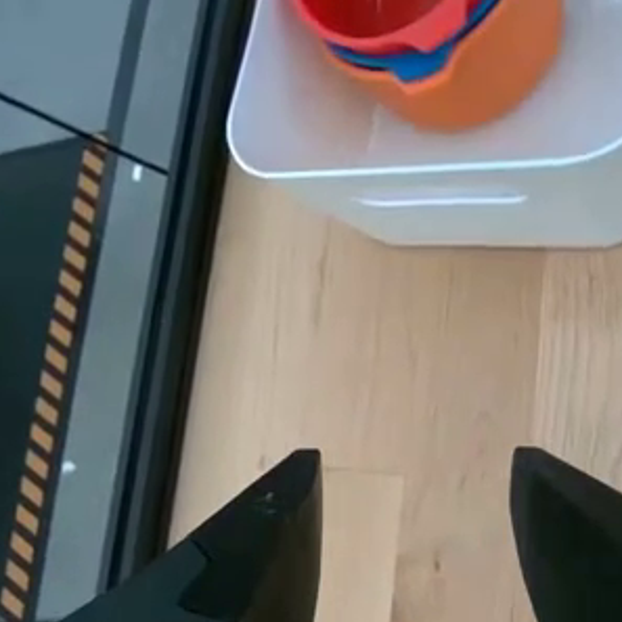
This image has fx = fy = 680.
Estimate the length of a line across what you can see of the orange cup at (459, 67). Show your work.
Real size ~ 7.3 cm
Edges: (375, 96), (562, 33)
Apparent size = sqrt((562 - 375)**2 + (96 - 33)**2) = 197 px
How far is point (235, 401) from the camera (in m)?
0.30
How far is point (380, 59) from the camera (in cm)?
21.8
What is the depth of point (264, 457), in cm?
28.7
